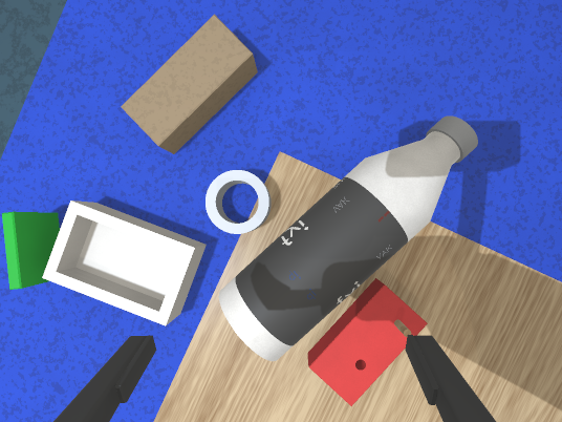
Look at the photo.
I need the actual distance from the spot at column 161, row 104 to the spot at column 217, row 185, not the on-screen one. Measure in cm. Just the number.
6.9
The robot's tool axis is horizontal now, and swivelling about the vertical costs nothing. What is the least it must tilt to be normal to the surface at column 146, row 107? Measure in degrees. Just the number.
90
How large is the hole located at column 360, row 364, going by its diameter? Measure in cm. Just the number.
0.8
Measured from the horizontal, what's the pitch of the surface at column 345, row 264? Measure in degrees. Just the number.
15
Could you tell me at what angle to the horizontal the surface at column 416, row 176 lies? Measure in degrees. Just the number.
25
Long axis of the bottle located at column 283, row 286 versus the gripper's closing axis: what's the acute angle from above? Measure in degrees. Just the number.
41
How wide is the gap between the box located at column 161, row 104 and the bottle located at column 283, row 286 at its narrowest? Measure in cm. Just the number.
10.6
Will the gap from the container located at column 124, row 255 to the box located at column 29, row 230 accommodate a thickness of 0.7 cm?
No.
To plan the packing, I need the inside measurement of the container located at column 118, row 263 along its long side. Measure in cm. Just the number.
8.1
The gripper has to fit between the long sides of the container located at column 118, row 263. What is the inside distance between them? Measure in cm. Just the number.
4.4
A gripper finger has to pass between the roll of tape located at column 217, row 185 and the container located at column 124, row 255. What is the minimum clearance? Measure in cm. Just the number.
2.1
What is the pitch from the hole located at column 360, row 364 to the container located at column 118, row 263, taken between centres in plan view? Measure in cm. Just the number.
19.0
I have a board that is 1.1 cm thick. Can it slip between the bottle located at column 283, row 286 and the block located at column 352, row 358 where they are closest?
Yes.
